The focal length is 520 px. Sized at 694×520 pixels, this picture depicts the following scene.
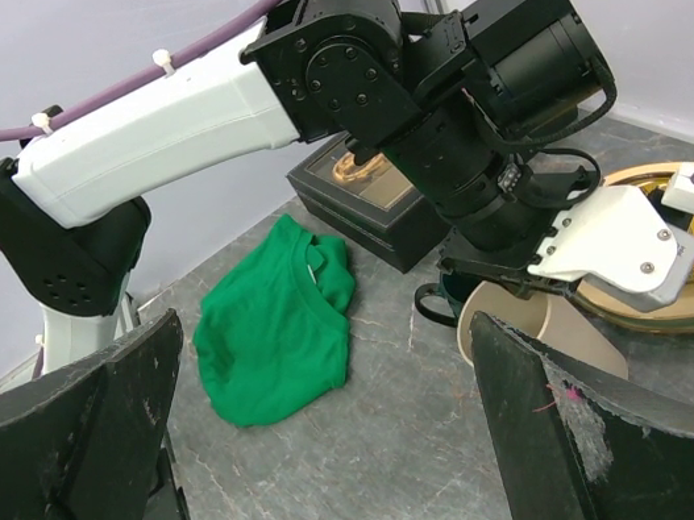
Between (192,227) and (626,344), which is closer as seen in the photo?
(626,344)

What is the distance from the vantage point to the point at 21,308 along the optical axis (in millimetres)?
816

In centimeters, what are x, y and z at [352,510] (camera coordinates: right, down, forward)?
(0.5, 23.0, 47.4)

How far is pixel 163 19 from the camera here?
0.72 meters

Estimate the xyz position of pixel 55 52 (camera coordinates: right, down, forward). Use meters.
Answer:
(-0.393, -0.281, 0.675)

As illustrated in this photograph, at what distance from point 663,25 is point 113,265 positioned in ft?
2.05

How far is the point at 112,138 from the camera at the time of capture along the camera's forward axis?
0.28 metres

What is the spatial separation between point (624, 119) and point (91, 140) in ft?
2.13

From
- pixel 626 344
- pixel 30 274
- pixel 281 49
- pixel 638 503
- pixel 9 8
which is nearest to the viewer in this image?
pixel 638 503

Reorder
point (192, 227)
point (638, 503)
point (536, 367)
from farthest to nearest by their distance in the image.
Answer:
point (192, 227)
point (536, 367)
point (638, 503)

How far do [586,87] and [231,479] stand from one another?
1.631 feet

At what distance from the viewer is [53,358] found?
1.492 feet

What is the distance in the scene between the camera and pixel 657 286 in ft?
0.84

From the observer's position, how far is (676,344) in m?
0.46

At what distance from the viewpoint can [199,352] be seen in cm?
62.1

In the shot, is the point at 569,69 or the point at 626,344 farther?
the point at 626,344

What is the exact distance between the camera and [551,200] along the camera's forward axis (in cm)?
31.3

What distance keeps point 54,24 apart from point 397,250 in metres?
0.54

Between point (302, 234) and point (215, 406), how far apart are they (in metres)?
0.26

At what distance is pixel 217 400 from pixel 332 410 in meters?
0.14

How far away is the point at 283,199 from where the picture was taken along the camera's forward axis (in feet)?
3.09

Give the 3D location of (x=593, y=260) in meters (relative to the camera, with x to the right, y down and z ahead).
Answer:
(0.133, 0.000, 0.282)

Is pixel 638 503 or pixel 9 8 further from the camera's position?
pixel 9 8
